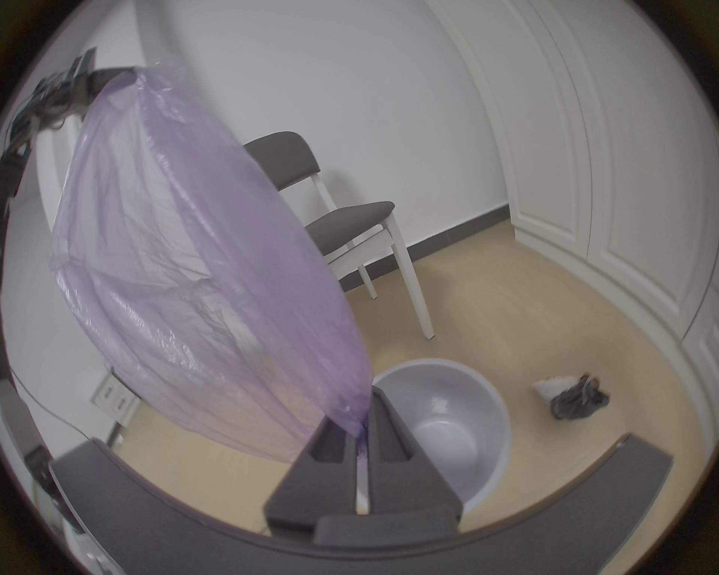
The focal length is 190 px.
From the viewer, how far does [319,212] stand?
86.3 cm

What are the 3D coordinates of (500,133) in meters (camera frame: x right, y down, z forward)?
(0.525, -0.577, 0.498)

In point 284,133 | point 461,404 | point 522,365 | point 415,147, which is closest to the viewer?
point 461,404

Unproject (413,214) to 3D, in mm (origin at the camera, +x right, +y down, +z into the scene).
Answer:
(264, -360, 893)

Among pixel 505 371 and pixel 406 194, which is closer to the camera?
pixel 505 371

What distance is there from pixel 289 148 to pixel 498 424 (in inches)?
33.90

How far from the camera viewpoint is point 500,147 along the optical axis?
0.538 meters

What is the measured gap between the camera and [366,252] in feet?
1.348

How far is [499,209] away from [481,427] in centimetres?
108.4

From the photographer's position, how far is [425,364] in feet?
0.933

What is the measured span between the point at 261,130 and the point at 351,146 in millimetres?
412

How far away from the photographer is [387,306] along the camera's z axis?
82.6 cm

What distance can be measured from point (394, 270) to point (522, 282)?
615mm

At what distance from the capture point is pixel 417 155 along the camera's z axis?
75.3 centimetres

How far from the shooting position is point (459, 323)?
0.588m

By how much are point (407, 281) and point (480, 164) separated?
0.814m

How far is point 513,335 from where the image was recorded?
0.457 meters

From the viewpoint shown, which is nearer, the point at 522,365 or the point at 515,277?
the point at 522,365

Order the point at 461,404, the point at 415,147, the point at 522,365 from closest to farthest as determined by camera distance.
the point at 461,404, the point at 522,365, the point at 415,147

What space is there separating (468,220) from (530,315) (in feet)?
2.059

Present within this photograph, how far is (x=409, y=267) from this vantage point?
470 mm

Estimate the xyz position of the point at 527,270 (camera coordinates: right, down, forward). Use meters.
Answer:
(0.647, -0.069, 0.598)

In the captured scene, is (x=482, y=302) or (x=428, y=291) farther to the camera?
(x=428, y=291)
